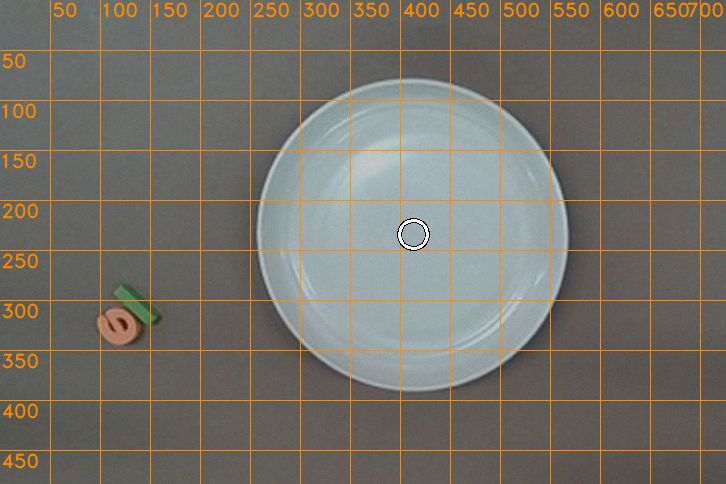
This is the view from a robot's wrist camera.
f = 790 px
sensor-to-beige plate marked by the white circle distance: 0.523 m
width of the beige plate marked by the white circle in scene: 0.199 m
